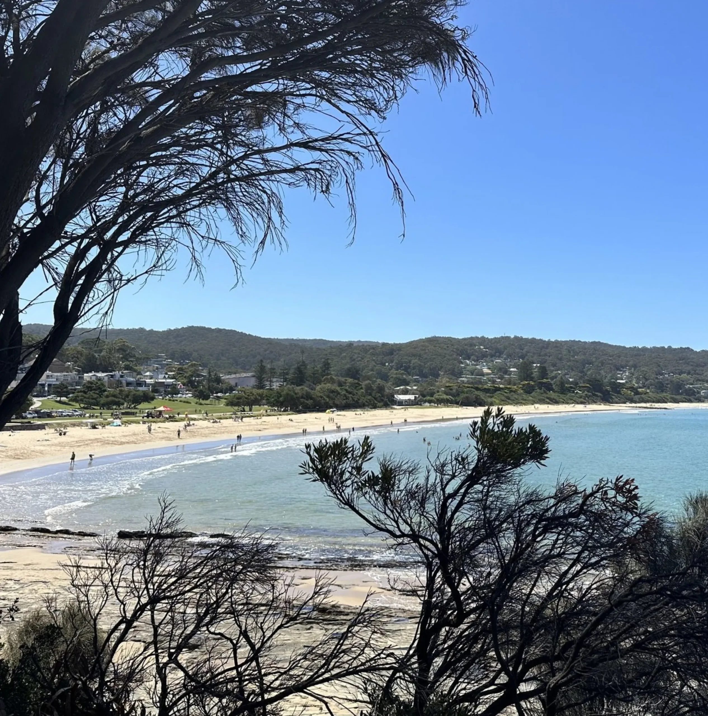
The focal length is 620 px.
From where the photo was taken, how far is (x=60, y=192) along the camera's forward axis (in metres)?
2.57

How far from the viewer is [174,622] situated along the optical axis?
2701 millimetres

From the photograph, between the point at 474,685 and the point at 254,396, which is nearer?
the point at 474,685

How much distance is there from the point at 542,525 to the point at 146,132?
9.75ft

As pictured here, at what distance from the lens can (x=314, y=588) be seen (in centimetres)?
252

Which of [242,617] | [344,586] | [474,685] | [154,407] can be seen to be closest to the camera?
[474,685]

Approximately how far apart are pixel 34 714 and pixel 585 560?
2.74 metres

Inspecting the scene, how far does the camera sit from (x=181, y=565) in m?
2.71

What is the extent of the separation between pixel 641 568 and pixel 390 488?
2.11 meters

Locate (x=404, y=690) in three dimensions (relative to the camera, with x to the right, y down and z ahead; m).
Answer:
(0.24, 1.60, 2.99)

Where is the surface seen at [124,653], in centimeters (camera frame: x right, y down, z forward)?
(-273, 353, 740)

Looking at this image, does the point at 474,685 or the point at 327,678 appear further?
the point at 474,685

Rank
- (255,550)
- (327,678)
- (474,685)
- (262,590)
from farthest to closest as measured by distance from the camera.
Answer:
1. (262,590)
2. (474,685)
3. (255,550)
4. (327,678)

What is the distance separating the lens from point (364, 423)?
6688cm

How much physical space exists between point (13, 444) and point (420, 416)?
161 feet

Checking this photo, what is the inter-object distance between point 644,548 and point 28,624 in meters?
6.27

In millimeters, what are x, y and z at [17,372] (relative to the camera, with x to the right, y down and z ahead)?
(-1462, 61, 2693)

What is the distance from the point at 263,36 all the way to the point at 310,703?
20.7 ft

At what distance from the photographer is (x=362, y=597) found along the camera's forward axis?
11.4m

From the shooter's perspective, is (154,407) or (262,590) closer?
(262,590)

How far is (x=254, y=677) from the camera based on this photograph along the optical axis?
233 cm

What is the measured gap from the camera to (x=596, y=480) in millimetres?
29047

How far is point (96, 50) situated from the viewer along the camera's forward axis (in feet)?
10.9
